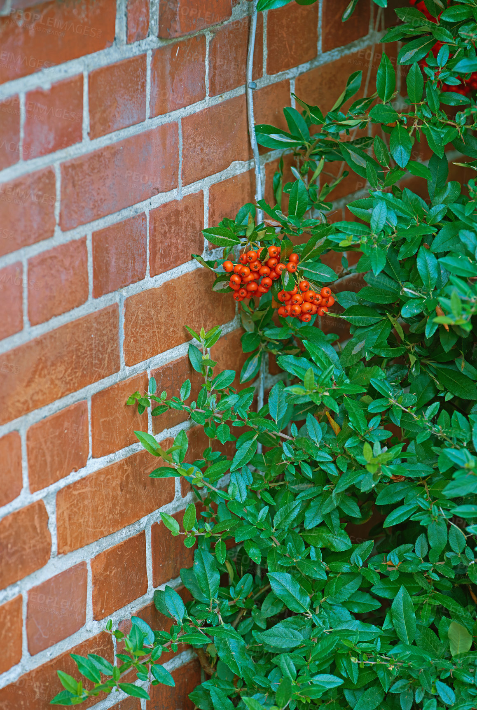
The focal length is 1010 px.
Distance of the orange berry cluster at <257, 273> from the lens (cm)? Approximately 108.0 centimetres.
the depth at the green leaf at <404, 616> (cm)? Approximately 103.6 centimetres.
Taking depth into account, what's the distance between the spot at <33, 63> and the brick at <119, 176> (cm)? Approximately 14.2 centimetres.
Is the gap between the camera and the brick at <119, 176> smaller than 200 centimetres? Yep.
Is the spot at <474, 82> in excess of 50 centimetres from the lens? Yep.
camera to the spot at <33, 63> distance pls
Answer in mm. Approximately 897 millimetres.
